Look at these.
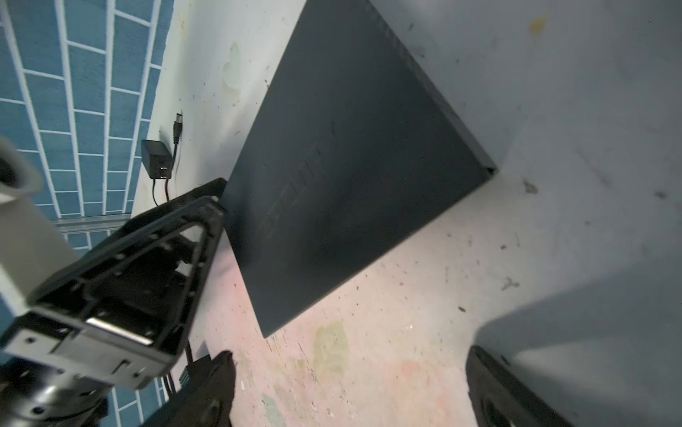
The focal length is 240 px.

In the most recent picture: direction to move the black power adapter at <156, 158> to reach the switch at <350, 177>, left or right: right
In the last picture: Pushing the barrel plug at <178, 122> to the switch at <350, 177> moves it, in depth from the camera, closer
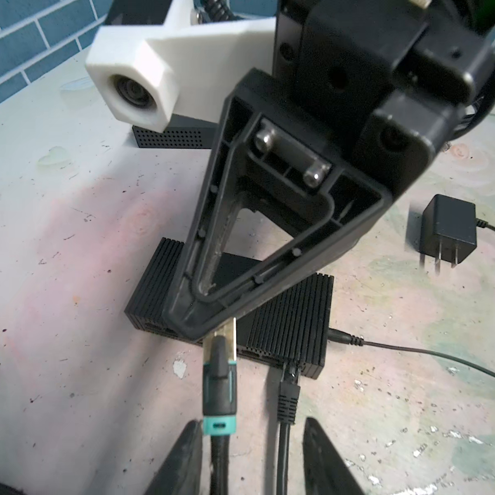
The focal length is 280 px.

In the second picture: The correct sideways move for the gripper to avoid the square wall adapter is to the left.
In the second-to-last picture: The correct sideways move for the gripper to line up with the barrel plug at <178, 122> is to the left.
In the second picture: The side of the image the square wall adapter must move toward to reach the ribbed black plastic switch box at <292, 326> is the left.
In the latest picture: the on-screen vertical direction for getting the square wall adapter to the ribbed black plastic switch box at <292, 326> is down
